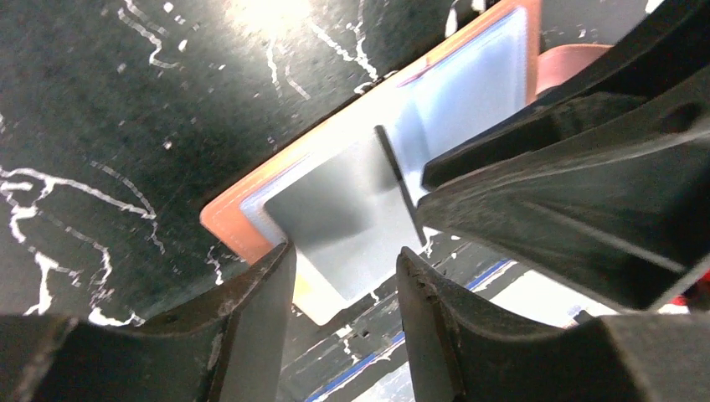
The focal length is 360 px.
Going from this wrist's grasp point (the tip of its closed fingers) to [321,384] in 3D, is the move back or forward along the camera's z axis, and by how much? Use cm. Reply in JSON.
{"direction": "forward", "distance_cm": 12.0}

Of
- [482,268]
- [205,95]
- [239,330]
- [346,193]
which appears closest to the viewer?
[239,330]

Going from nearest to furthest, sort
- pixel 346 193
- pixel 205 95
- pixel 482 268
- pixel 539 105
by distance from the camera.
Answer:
1. pixel 205 95
2. pixel 539 105
3. pixel 346 193
4. pixel 482 268

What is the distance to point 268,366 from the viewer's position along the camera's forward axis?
0.10 meters

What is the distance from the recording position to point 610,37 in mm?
197

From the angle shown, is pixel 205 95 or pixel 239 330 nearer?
pixel 239 330

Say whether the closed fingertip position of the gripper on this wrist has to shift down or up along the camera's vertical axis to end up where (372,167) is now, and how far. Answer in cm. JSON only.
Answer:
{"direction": "up", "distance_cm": 3.3}

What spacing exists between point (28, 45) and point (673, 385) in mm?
121

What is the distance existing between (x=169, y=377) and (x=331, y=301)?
0.14m

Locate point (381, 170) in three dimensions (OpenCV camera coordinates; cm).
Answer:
(1.4, -1.4, 15.3)

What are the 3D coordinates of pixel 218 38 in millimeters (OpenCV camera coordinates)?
(-36, -45, 99)

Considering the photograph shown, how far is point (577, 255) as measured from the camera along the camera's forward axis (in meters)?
0.12

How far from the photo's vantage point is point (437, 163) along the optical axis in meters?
0.15

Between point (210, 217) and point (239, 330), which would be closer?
point (239, 330)

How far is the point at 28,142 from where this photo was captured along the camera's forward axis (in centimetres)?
9.0

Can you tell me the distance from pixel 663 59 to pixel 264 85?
0.12 metres

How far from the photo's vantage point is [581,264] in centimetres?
12.3

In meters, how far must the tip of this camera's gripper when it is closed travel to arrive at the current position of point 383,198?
0.03

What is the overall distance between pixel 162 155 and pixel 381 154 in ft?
0.26

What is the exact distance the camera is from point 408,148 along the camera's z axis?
15.3 cm

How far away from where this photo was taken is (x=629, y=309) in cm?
11.4

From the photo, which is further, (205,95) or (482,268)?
(482,268)

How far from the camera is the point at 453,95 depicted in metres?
0.15

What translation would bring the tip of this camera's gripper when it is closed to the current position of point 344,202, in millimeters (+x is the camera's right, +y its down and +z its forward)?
(1, -19, 4)

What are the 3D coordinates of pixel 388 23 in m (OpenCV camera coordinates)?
(0.013, -0.061, 0.122)

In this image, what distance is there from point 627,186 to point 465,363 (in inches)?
3.18

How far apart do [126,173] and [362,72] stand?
0.274ft
